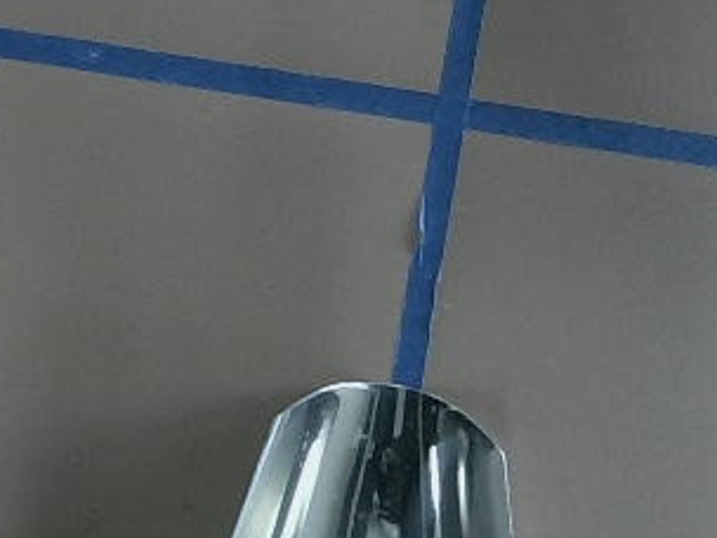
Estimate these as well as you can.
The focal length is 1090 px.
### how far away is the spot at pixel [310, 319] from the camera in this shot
About 35.1 cm

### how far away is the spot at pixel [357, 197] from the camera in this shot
About 35.2 cm

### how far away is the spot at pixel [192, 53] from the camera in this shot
About 35.6 cm

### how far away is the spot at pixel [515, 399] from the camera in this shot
About 34.8 cm

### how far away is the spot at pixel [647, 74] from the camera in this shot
About 34.9 cm

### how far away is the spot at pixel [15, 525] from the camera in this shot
About 35.4 cm

